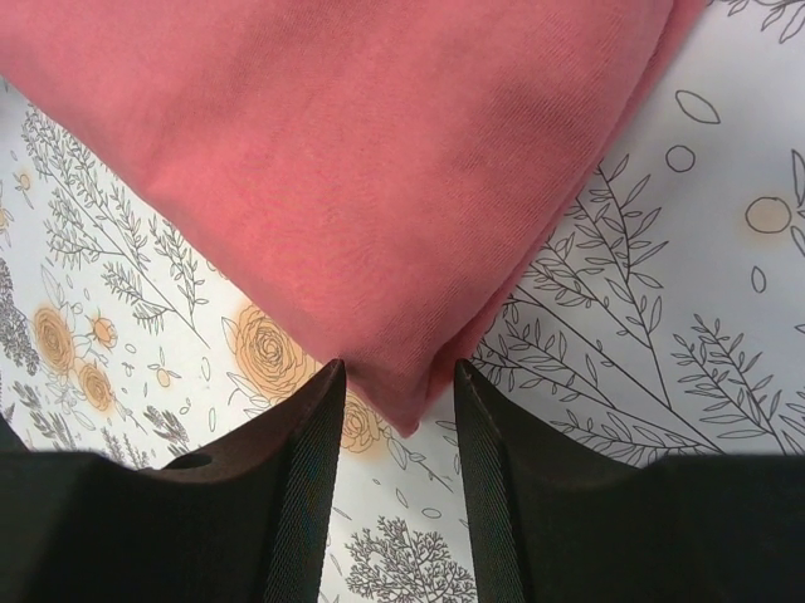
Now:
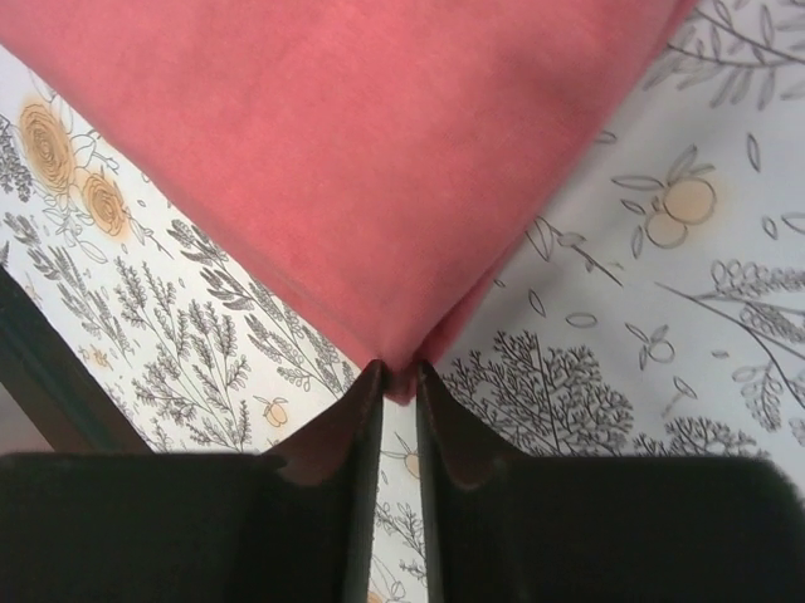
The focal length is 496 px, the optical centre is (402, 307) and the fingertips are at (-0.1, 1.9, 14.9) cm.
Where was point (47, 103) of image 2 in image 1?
[56, 310]
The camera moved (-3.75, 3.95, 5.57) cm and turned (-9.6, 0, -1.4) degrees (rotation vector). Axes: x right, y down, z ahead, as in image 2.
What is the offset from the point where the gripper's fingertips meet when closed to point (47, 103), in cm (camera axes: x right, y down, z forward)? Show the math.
Same point in image 1: (56, 310)
Lens distortion: small
Corrected for the turn = (56, 310) rotated by (9.6, 0, 1.4) degrees = (52, 218)
Parallax in y = 218 − 103 = 115 px
Pixels from centre = 218 − 307 = -89 px
Depth = (focal length × move down − pixels from centre × move ahead) / parallax = (496 × 3.95 − (-89) × 5.57) / 115 = (1959.2 − (-495.73)) / 115 = 2454.93 / 115 = 21.3 cm
Right of the camera ≈ -15.5 cm
Down from the camera ≈ -8.9 cm
Offset = (right, down, depth) − fingertips = (-15.5, -8.9, 21.3) − (-0.1, 1.9, 14.9) = (-15.4, -10.8, 6.4) cm
Between the fingers? no
